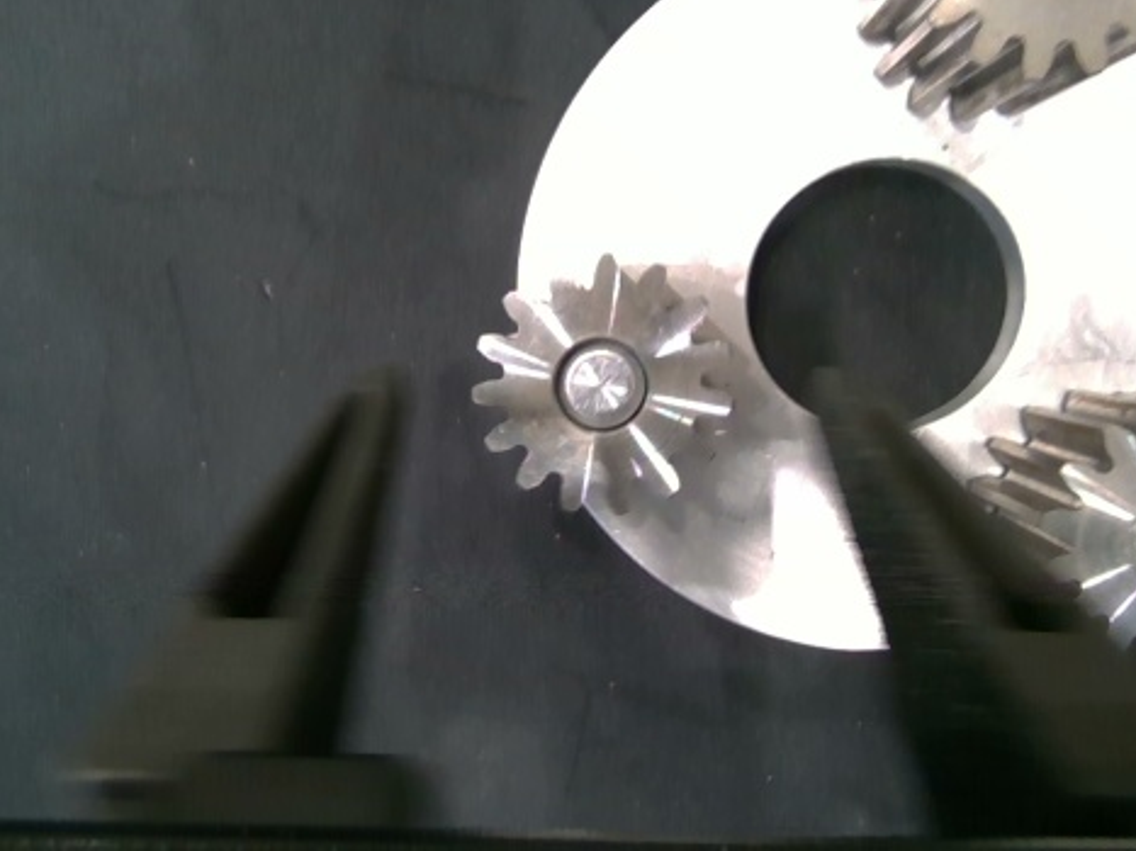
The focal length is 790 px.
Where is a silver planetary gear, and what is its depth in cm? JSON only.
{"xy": [604, 397], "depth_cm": 11.8}
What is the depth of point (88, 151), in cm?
16.5
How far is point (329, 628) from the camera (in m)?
0.079
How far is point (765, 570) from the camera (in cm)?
15.6
